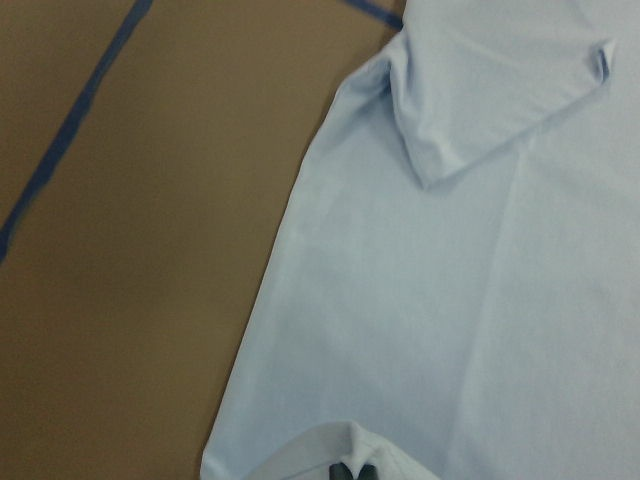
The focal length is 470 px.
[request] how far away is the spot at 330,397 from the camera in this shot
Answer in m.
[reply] About 0.276 m from the camera.
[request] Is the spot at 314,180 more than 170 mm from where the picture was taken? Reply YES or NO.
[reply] YES
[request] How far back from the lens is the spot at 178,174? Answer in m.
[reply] Roughly 0.282 m.
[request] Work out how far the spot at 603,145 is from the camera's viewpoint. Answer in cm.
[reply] 32.4 cm, roughly.
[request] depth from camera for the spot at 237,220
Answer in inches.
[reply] Its depth is about 11.2 in.
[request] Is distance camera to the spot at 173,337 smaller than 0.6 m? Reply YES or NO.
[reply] YES
